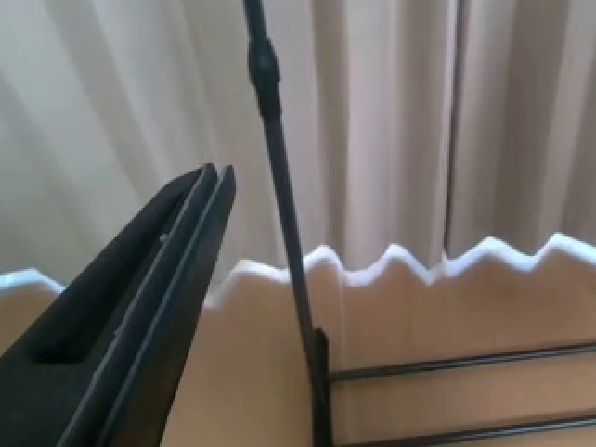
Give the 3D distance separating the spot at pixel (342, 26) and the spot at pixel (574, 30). The distance is about 41.2 cm.
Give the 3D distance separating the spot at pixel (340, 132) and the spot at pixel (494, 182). The distance is about 39.5 cm.
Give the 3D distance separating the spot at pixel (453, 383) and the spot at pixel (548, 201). The distance is about 45.8 cm.
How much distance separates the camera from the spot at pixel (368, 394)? It's about 126.1 cm away.
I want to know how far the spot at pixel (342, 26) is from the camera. It's about 99.0 cm away.
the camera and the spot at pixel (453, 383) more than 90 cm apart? Yes
